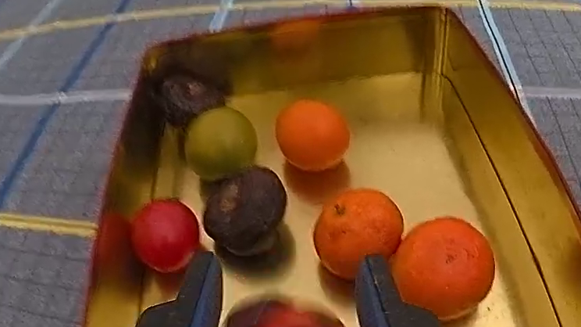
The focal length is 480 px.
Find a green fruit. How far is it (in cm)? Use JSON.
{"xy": [220, 145], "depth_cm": 22.8}
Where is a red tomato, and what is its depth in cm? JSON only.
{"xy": [164, 226], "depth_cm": 19.7}
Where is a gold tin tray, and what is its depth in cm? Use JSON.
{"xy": [446, 138], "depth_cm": 25.1}
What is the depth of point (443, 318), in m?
0.164
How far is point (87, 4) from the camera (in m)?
0.437
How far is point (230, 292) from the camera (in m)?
0.203
